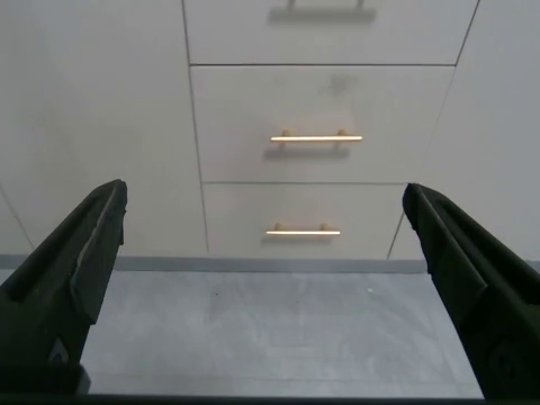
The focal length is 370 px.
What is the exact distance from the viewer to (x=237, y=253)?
89.7cm

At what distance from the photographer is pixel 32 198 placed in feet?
2.458

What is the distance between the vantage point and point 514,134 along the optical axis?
728mm

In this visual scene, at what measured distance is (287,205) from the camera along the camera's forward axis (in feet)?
2.636

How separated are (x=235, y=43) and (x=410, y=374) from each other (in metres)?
0.704

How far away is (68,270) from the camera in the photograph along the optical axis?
8.6 centimetres

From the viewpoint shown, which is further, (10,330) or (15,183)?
(15,183)

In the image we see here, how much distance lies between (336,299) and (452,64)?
0.546 meters

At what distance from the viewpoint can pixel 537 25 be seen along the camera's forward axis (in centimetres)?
60.2

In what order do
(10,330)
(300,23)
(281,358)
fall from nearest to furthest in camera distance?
(10,330) → (300,23) → (281,358)

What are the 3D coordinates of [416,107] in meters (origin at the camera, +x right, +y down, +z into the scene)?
(0.256, -0.168, 0.674)

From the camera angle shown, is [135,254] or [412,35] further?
[135,254]

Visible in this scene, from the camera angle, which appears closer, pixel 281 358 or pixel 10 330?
pixel 10 330

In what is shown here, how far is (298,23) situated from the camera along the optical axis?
56.1 centimetres

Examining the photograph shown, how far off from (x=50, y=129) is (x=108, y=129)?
0.358 feet

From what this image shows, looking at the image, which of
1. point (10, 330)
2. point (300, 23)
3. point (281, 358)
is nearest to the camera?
point (10, 330)

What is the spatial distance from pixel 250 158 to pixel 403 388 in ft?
1.767

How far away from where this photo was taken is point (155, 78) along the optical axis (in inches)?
23.31

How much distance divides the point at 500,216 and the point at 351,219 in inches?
13.28

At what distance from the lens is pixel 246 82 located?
2.016 feet

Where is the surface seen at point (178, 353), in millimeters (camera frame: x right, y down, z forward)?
(-194, 318, 763)

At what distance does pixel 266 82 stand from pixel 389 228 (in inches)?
18.27

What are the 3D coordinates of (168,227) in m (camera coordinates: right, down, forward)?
(-0.232, 0.057, 0.820)
